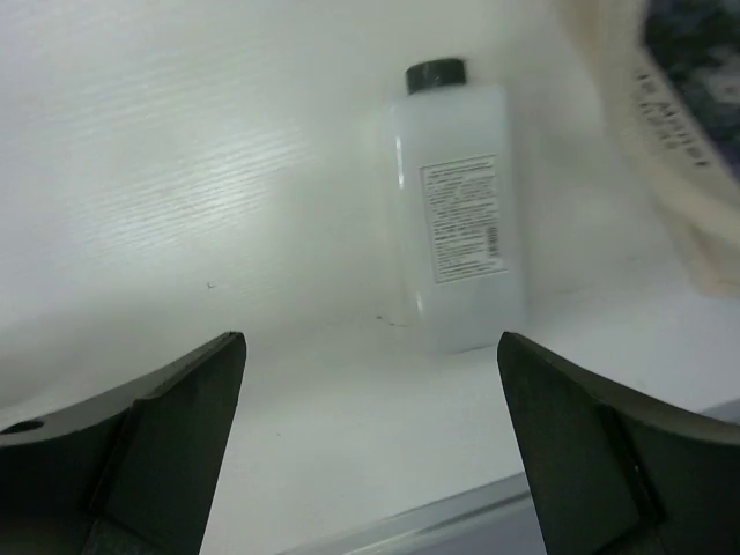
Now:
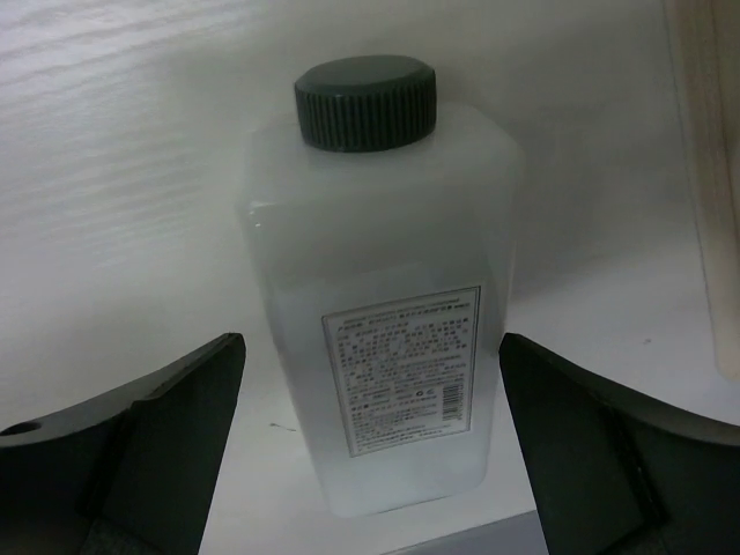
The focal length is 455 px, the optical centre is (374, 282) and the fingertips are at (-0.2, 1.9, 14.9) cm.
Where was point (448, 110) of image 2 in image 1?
[473, 79]
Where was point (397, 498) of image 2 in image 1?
[467, 336]
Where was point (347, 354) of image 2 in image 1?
[432, 195]
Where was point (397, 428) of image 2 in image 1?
[462, 261]
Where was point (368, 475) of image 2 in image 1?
[447, 306]
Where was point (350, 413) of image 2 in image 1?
[435, 242]
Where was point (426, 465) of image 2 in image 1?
[483, 302]
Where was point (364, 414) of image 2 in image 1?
[443, 245]
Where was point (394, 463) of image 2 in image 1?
[464, 296]
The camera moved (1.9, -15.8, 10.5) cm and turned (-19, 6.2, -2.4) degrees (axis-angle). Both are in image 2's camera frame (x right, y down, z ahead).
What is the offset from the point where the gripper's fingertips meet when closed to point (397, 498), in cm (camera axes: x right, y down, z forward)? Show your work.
In image 1: (467, 336)
Lens distortion: small
With the camera's turn undone = (467, 336) rotated by (19, -6.2, 2.4) degrees = (418, 186)
Parallax in y = 186 - 498 = -312 px
Pixels from centre = 186 - 282 = -96 px
Depth = (focal length · move down - pixels from centre · move ahead) / parallax = (455 · (-15.8) - (-96) · 10.5) / (-312) = (-7189 - (-1008)) / (-312) = -6181 / (-312) = 19.8 cm
Right of the camera = (x - centre x) · depth / focal length = (397 - 374) · 19.8 / 455 = 1.0 cm
Down from the camera = (y - centre y) · depth / focal length = (498 - 282) · 19.8 / 455 = 9.4 cm
Offset = (right, down, depth) - fingertips = (1.0, 9.4, 19.8) - (-0.2, 1.9, 14.9) = (1.2, 7.5, 4.9) cm
Would the fingertips close on that exact spot? no
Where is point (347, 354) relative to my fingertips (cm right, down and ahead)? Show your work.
In image 1: (432, 195)
Lens distortion: small
With the camera's turn undone = (432, 195) rotated by (19, -6.2, 2.4) degrees = (394, 25)
Parallax in y = 25 - 354 = -329 px
Pixels from centre = 25 - 282 = -257 px
Depth = (focal length · move down - pixels from centre · move ahead) / parallax = (455 · (-15.8) - (-257) · 10.5) / (-329) = (-7189 - (-2698.5)) / (-329) = -4490.5 / (-329) = 13.6 cm
Right of the camera = (x - centre x) · depth / focal length = (347 - 374) · 13.6 / 455 = -0.8 cm
Down from the camera = (y - centre y) · depth / focal length = (354 - 282) · 13.6 / 455 = 2.2 cm
Offset = (right, down, depth) - fingertips = (-0.8, 2.2, 13.6) - (-0.2, 1.9, 14.9) = (-0.6, 0.3, -1.3) cm
Would the fingertips close on that exact spot? yes
